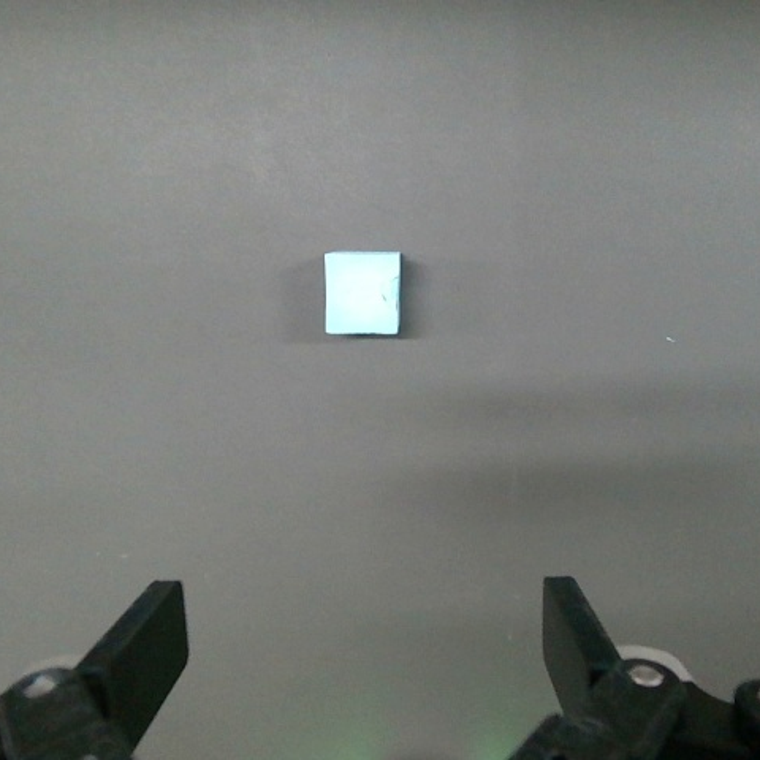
The move that takes the tool tip to the light blue block, in its own frame, is 2.3 centimetres to the left, 11.9 centimetres up and 32.1 centimetres forward.
